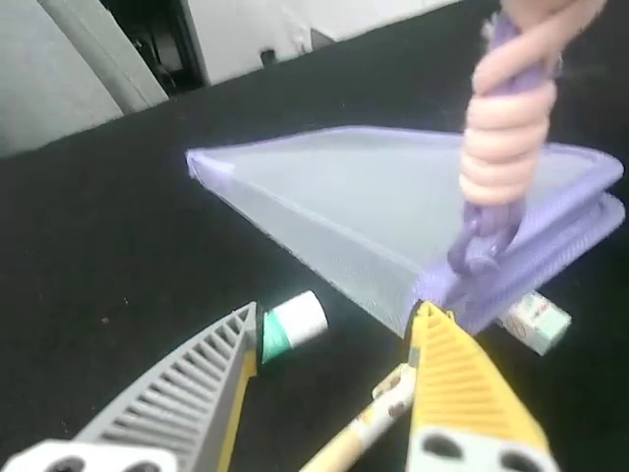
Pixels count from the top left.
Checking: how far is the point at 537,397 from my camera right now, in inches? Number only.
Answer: 7.9
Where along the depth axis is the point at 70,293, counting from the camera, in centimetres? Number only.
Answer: 27.9
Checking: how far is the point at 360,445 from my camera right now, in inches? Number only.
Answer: 7.5
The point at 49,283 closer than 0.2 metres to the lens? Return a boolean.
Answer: False
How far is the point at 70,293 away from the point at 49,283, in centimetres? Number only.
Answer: 2.0
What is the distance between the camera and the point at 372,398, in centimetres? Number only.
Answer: 20.9
